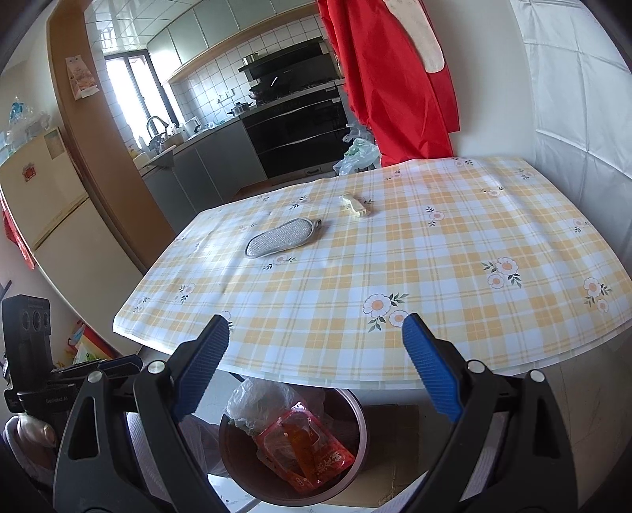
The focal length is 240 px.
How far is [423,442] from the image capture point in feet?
1.422

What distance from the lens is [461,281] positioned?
301mm

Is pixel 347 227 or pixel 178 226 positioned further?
pixel 178 226

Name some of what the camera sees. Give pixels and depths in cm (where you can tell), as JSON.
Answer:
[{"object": "small cream scrap", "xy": [356, 205], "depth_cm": 51.9}, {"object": "oven", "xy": [296, 134], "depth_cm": 195.4}, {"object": "red cloth", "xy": [395, 79], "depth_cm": 47.4}, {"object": "checked tablecloth", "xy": [395, 253], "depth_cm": 38.9}, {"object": "plastic bag", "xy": [356, 156], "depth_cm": 126.2}, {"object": "brown round trash bin", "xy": [356, 418]}]

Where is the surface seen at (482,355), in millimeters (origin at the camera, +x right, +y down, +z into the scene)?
(190, 117, 212)

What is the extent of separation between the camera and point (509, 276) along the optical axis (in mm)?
270

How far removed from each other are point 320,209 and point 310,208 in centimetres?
3.9

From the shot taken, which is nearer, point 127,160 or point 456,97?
point 456,97

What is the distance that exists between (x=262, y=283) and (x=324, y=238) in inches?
6.02

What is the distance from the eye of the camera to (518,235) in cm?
31.3

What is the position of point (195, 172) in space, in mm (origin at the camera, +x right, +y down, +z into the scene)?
(-994, -658, 1745)

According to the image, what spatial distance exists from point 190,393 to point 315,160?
7.262 feet

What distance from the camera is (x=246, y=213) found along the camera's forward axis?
727 millimetres

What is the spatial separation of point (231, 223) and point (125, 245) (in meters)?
0.922

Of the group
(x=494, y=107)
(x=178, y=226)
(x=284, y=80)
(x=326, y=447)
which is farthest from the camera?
(x=284, y=80)

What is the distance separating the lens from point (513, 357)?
0.624 feet

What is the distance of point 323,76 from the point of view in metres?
1.900

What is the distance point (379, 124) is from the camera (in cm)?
57.5
